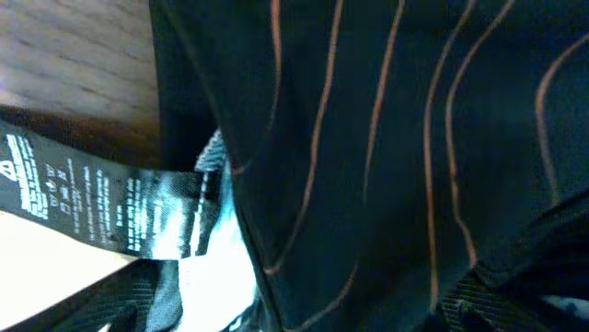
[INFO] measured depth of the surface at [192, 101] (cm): 6.7
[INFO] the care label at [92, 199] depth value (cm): 7.4
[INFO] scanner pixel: no scanner visible
